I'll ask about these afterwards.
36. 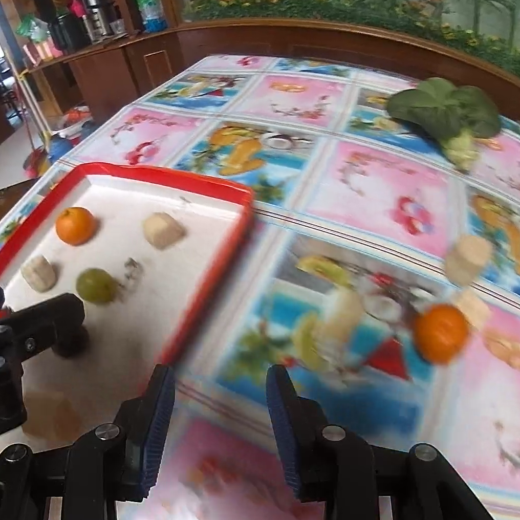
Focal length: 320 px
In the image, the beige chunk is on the left.
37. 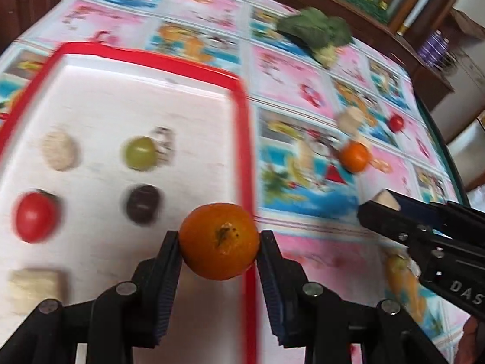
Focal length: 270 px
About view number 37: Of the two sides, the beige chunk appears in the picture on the left.
